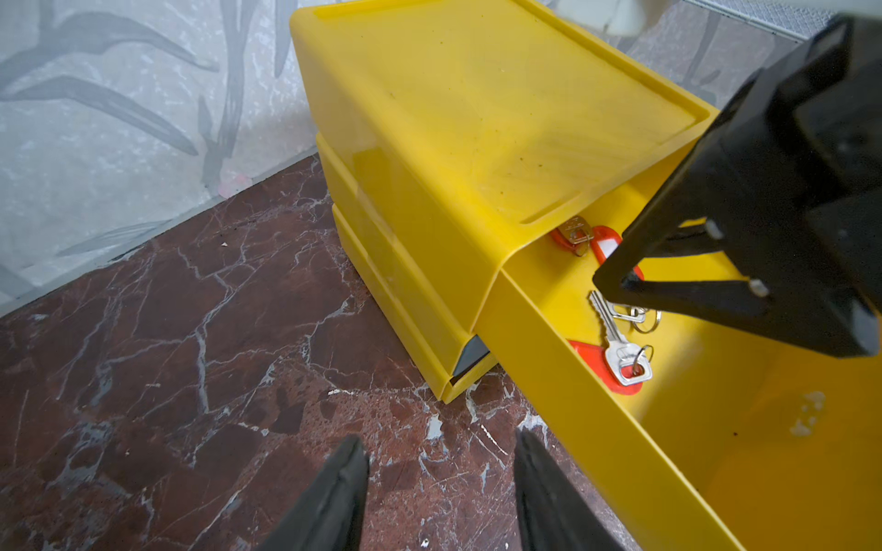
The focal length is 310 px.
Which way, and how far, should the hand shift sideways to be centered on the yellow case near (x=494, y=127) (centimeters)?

right 3 centimeters

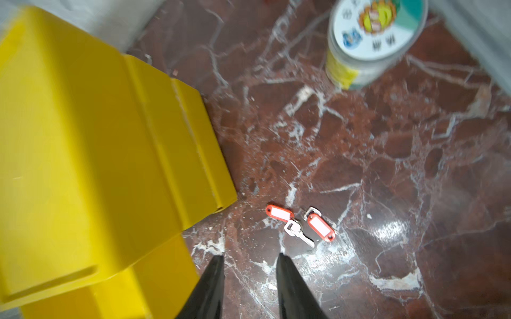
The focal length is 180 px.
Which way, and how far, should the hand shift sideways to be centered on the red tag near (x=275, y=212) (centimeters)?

right 4 centimeters

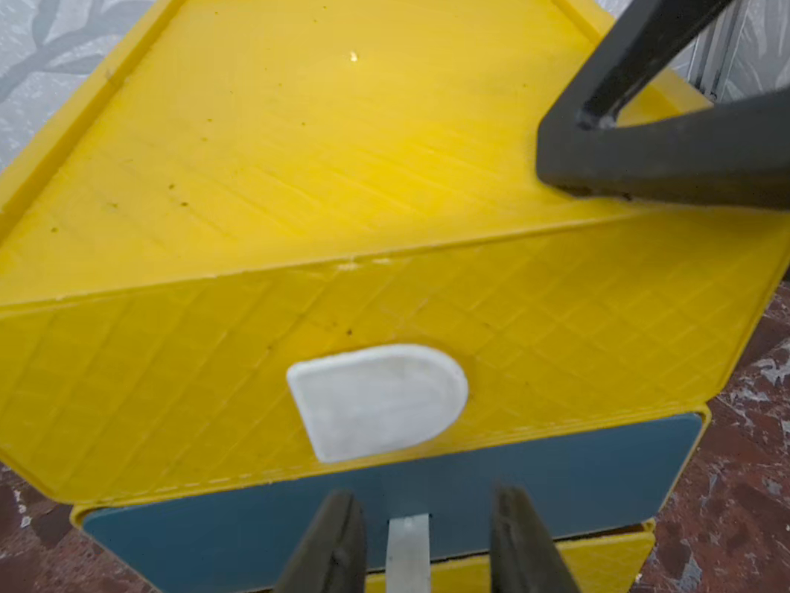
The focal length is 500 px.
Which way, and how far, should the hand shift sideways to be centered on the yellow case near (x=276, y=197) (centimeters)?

left 4 centimeters

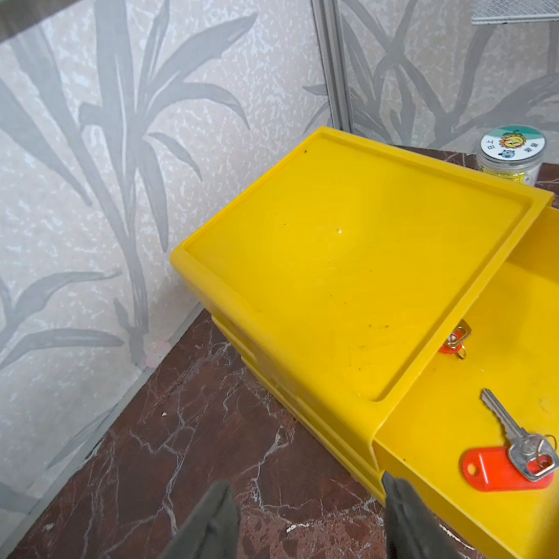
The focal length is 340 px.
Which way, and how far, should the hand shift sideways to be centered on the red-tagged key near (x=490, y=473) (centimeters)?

right 11 centimeters

